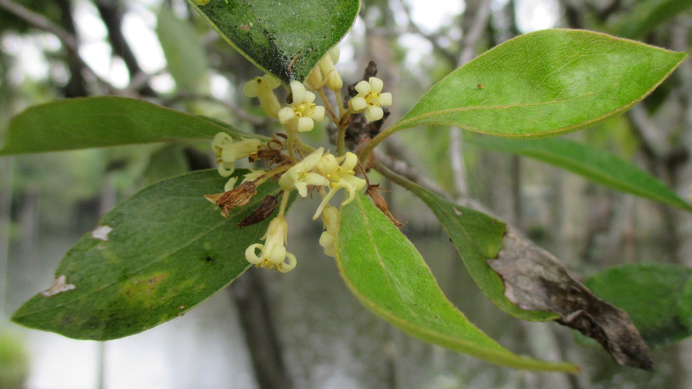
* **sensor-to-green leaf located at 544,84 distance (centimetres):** 13.0
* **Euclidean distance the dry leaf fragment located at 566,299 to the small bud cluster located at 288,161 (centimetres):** 6.7
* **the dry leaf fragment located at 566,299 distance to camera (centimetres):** 14.1
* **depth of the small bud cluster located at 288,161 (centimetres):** 13.8
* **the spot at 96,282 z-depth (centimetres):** 13.1
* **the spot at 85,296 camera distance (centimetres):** 12.9
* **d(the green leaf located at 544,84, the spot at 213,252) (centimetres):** 7.7
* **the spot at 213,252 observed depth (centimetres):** 13.8
